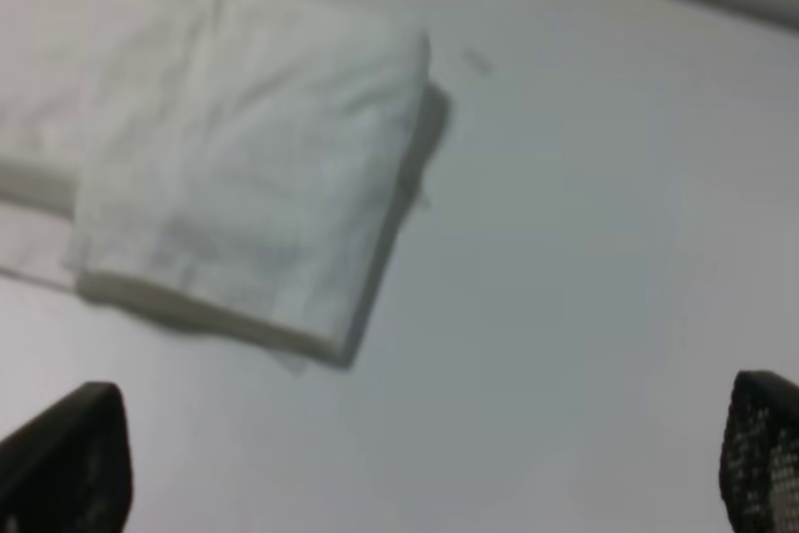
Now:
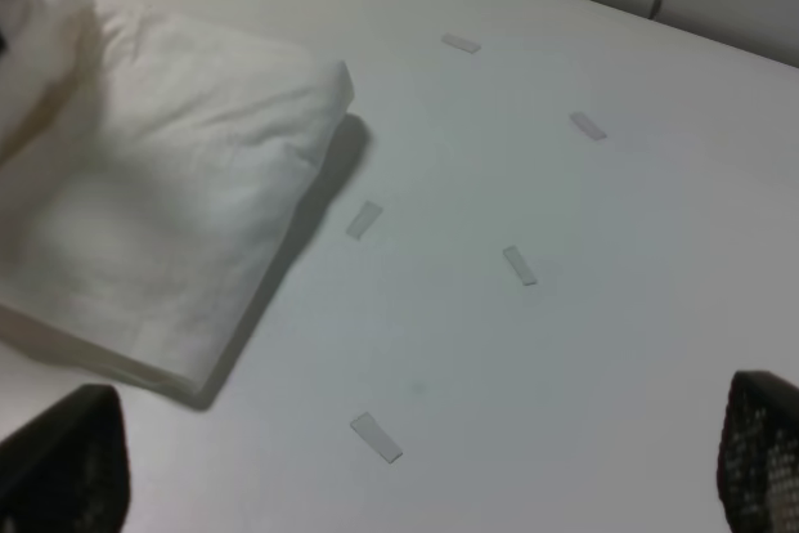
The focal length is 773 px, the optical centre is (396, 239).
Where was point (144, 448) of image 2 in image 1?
hidden
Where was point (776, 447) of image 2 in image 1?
on the gripper
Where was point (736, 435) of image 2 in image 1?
on the gripper
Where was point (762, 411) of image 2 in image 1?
on the gripper
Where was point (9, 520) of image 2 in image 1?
on the gripper
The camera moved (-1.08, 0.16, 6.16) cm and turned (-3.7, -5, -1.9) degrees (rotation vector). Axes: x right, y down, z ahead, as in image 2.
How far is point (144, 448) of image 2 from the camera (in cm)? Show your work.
In image 1: hidden, so can't triangulate
Depth by eye ≈ 35.3 cm
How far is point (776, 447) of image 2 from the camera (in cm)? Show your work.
In image 1: it moves with the camera, so can't triangulate
Depth by eye ≈ 10.3 cm
